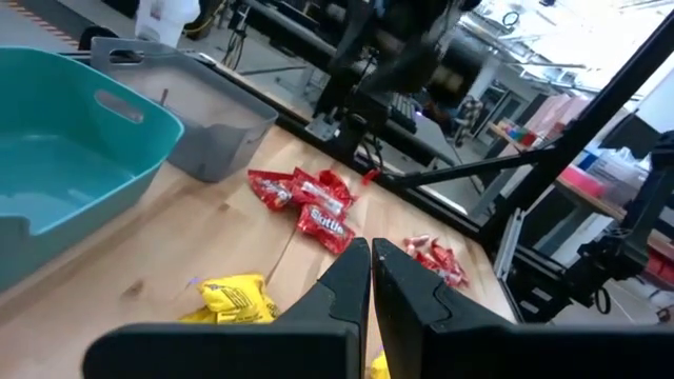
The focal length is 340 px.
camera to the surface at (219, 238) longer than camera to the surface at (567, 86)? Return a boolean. False
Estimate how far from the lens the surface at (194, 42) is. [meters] About 3.66 metres.
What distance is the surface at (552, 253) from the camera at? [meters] About 2.22 metres.
